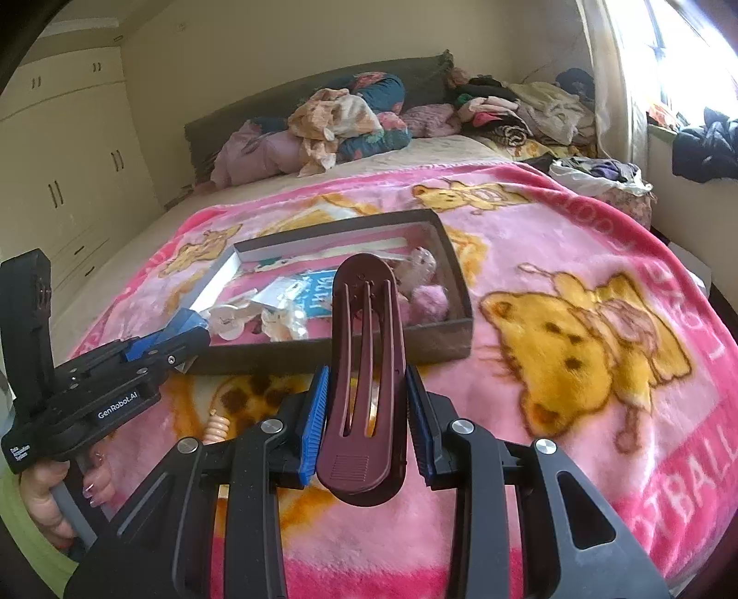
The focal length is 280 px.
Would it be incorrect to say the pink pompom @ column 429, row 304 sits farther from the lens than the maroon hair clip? no
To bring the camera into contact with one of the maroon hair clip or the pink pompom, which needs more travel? the pink pompom
